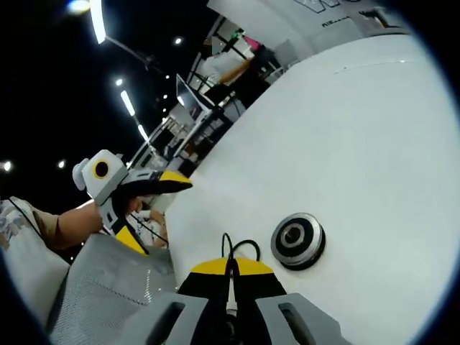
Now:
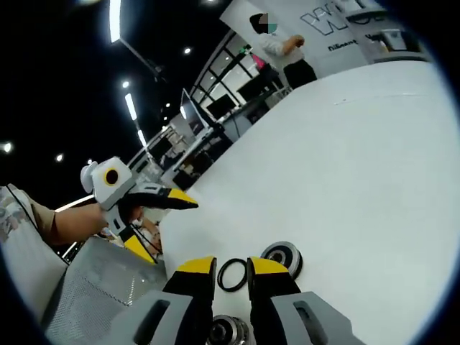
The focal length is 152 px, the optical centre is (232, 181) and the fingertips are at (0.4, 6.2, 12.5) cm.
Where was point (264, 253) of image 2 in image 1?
[277, 229]
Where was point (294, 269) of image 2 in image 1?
[316, 248]
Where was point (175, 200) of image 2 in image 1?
[167, 182]
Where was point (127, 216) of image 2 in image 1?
[122, 208]
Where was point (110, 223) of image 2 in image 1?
[104, 217]
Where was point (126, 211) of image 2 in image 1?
[120, 203]
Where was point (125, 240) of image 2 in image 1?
[116, 232]
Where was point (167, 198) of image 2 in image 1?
[158, 181]
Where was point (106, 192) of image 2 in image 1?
[97, 186]
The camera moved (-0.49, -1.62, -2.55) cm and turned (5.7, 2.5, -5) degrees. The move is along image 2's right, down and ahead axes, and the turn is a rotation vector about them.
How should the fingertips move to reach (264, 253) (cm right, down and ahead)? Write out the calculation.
Same point in image 1: (277, 229)
Lens distortion: small
Without the rotation = (277, 229) rotated by (-5.7, -2.5, 5) degrees = (266, 249)
Parallax in y = 249 - 253 = -4 px, too small to triangulate
Estimated depth ~ 14.1 cm
Right of the camera ~ 3.3 cm
Down from the camera ~ 7.3 cm
From the fingertips = (right, down, depth) - fingertips = (3.3, 7.3, 14.1) - (0.4, 6.2, 12.5) = (2.9, 1.1, 1.6) cm
Between the fingers? no
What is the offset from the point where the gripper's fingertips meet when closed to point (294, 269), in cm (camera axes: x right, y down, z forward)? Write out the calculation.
Same point in image 1: (316, 248)
Lens distortion: large, but it has little effect on this depth
Without the rotation = (316, 248) rotated by (-5.7, -2.5, 5) degrees = (305, 272)
Parallax in x = 305 - 294 = 11 px
Pixels from centre = 305 - 232 = 73 px
Depth = (focal length * move right - pixels from centre * move ahead) / parallax = (152 * (-0.49) - 73 * (-2.55)) / 11 = (-74.48 - (-186.15)) / 11 = 111.67 / 11 = 10.2 cm
Right of the camera ~ 5.2 cm
Down from the camera ~ 7.2 cm
From the fingertips = (right, down, depth) - fingertips = (5.2, 7.2, 10.2) - (0.4, 6.2, 12.5) = (4.8, 1.0, -2.3) cm
Between the fingers? maybe
